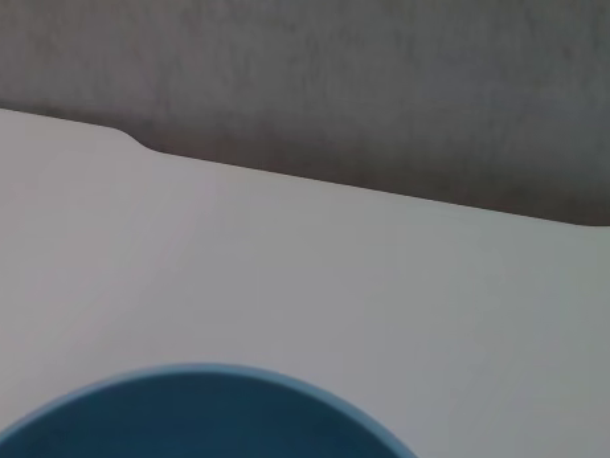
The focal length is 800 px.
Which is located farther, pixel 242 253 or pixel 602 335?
pixel 242 253

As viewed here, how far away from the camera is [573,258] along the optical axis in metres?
0.49

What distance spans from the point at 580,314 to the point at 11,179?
38.7cm

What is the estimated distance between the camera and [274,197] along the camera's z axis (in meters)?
0.55

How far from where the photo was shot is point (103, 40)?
617 mm

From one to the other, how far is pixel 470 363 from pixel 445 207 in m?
0.15

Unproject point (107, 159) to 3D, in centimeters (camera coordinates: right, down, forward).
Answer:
(-14.5, -5.1, 59.0)

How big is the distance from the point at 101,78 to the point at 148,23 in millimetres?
72

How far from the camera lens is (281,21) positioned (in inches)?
21.88

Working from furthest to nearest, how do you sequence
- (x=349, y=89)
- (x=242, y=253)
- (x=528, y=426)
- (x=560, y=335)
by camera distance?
(x=349, y=89) → (x=242, y=253) → (x=560, y=335) → (x=528, y=426)

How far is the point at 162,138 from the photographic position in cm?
65.1

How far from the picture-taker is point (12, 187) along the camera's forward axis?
557 millimetres

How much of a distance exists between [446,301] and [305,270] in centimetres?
8.5

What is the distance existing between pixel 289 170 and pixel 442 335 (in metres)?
0.23

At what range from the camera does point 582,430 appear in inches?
14.77

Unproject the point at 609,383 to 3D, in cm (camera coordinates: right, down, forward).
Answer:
(15.0, 7.6, 40.1)

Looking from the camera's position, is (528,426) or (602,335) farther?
(602,335)

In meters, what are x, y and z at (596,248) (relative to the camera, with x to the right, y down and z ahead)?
(0.178, 0.012, 0.497)

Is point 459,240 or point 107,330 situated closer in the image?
point 107,330

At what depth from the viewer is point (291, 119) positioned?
0.60 meters

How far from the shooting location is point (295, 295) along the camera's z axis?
457 mm

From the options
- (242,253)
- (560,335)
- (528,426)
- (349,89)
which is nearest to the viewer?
(528,426)
